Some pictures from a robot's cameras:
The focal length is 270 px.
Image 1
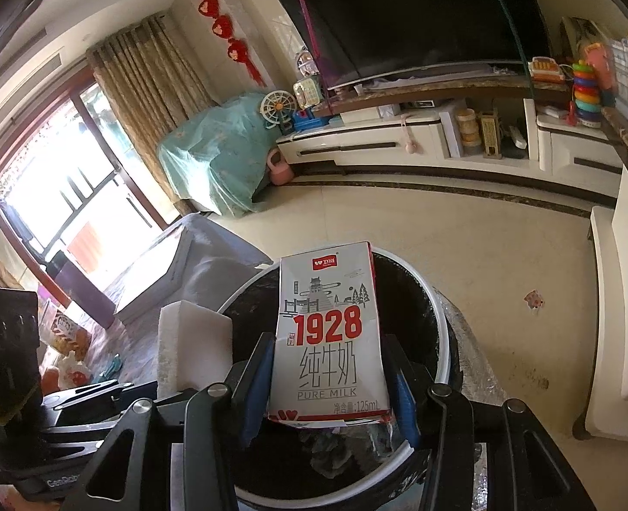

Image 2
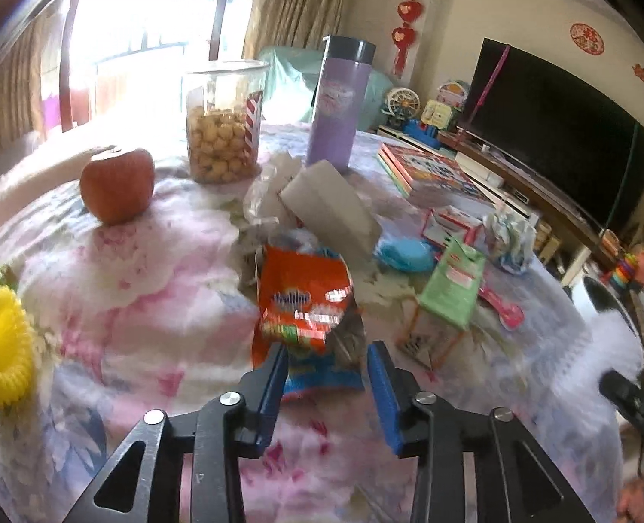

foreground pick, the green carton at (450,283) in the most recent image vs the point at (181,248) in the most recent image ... green carton at (450,283) in the most recent image
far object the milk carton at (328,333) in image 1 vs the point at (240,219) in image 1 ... point at (240,219) in image 1
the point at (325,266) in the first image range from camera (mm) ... 131
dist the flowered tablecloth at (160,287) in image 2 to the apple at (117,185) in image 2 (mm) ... 143
